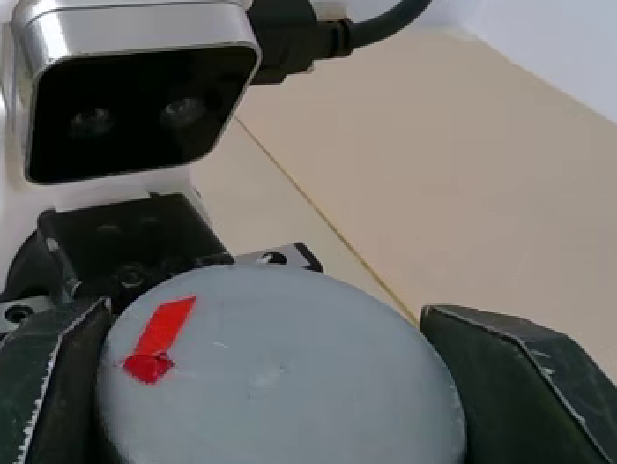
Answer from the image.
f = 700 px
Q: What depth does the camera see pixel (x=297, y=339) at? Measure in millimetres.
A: Around 94 millimeters
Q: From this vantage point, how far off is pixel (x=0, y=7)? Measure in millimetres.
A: Around 108 millimeters
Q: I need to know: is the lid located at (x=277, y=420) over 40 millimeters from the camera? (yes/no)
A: Yes
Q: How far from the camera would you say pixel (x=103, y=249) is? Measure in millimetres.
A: Around 142 millimeters
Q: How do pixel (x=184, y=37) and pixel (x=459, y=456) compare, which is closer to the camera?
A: Pixel (x=459, y=456)
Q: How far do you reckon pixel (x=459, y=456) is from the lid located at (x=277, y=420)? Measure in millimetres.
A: Around 21 millimeters
